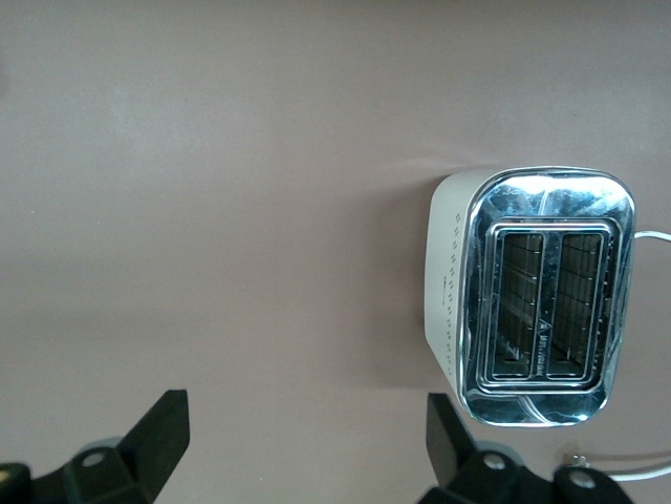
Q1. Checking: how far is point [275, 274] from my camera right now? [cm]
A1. 54.5 centimeters

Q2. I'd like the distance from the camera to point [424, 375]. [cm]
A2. 57.2 centimeters

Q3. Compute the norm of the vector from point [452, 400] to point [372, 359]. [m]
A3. 0.130 meters

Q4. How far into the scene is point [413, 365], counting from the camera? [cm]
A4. 56.9 centimeters

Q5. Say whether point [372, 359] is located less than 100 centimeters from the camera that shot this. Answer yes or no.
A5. yes

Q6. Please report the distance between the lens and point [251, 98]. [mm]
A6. 504 millimeters

